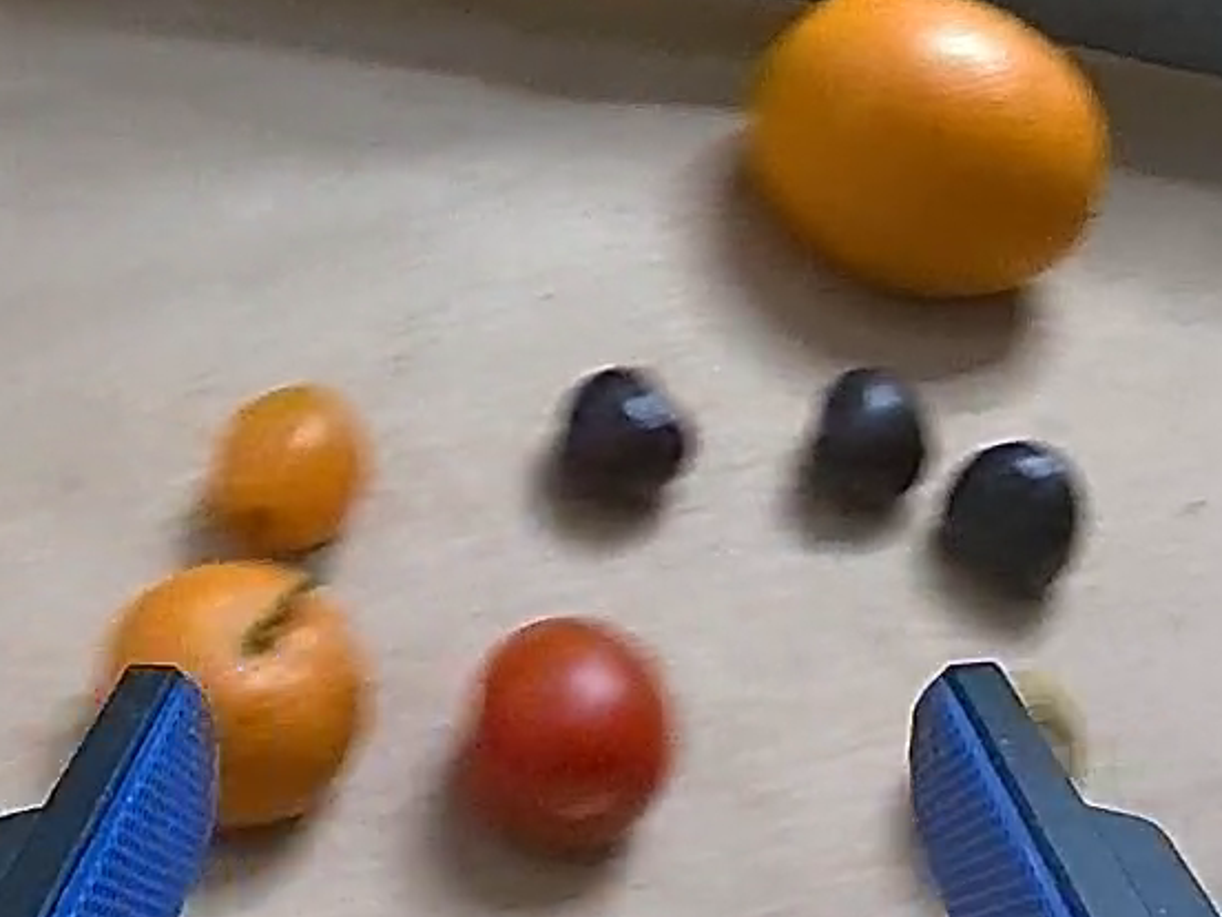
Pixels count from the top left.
Q: Set the gripper width for the red tomato: how wide is it (centimetres)?
A: 3.1
Q: Estimate the camera's range to the red tomato. (in centimetres)
A: 18.1
